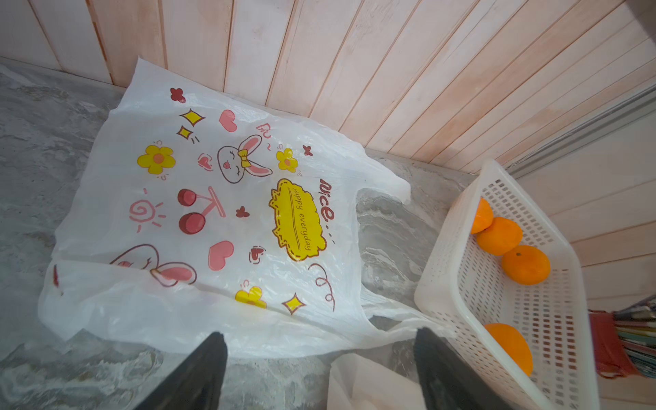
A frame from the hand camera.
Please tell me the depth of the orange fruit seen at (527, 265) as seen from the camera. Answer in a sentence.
Along the camera's viewing axis, the orange fruit seen at (527, 265) is 43.3 centimetres out.
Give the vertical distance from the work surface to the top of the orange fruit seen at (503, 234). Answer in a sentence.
Measured up from the work surface, the highest point of the orange fruit seen at (503, 234) is at 8.1 centimetres.
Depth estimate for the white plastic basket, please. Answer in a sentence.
Seen from the camera, the white plastic basket lies at a depth of 41.1 centimetres.
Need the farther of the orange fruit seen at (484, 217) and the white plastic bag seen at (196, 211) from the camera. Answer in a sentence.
Of the pair the orange fruit seen at (484, 217) and the white plastic bag seen at (196, 211), the one farther out is the orange fruit.
